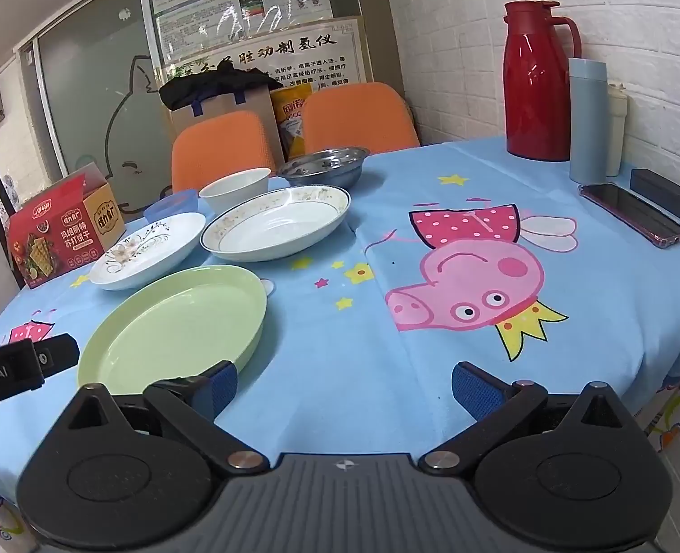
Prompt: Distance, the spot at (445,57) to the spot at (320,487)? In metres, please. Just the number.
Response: 1.177

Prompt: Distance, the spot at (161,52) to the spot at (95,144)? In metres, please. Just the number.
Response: 0.586

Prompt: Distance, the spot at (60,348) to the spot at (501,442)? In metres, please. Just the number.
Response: 0.191

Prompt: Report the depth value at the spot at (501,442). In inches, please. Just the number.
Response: 2.4

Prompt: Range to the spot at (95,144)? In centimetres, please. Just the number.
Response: 130.0

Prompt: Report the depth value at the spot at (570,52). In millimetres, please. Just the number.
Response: 389

